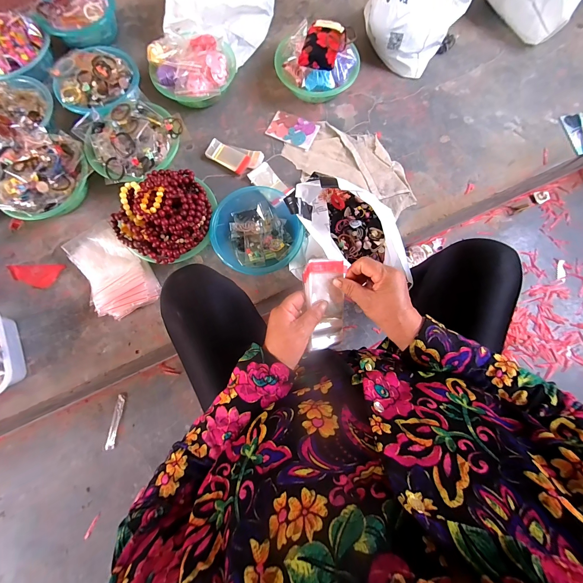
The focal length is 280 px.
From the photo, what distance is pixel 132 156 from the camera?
2.296 ft

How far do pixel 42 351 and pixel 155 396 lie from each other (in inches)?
12.28

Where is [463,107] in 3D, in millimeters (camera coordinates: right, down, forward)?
(534, -573, 858)

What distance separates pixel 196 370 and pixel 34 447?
780 mm

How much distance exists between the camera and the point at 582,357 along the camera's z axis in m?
0.870

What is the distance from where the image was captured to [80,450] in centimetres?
81.1

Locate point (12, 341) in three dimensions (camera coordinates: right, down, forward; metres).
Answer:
(-0.653, 0.117, 0.647)

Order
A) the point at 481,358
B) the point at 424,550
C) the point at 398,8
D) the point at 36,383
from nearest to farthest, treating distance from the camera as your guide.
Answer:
the point at 424,550
the point at 481,358
the point at 36,383
the point at 398,8

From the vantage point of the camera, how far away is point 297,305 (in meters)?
0.375

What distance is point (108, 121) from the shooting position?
2.339 ft

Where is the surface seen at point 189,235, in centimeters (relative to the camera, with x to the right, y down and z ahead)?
(-24.5, -13.5, 66.3)

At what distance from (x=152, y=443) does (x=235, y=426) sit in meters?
0.677

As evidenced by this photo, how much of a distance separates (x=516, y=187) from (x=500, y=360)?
0.754m

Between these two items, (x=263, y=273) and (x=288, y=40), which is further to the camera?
(x=288, y=40)

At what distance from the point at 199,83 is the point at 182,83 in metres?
0.049

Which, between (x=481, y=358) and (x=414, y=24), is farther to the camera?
(x=414, y=24)

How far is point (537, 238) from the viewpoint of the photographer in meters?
0.976

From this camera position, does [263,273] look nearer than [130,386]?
Yes

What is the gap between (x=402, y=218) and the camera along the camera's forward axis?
2.536 ft

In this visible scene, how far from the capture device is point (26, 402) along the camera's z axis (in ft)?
2.191

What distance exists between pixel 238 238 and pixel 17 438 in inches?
35.38

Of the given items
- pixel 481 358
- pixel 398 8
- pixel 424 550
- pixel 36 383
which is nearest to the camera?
pixel 424 550

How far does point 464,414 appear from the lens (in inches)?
9.87
